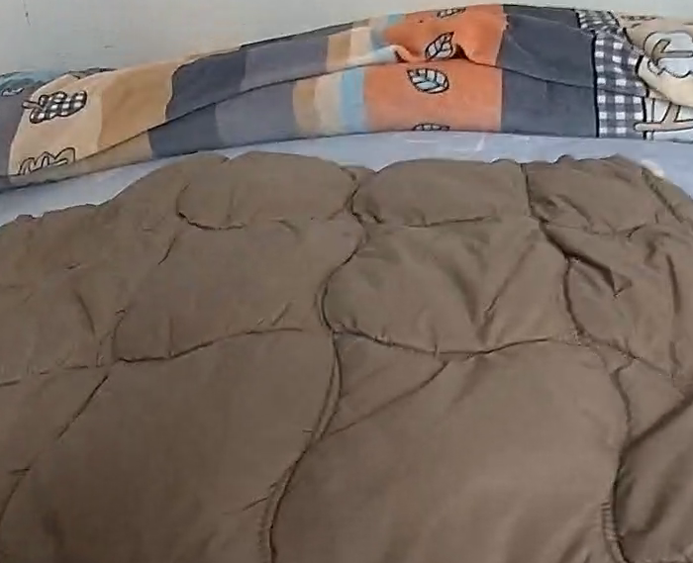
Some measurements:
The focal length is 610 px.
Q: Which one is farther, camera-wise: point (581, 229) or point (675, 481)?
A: point (581, 229)
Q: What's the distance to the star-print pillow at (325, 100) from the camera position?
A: not found
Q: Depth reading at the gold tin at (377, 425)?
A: gold tin not found
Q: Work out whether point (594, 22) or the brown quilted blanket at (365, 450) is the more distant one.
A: point (594, 22)
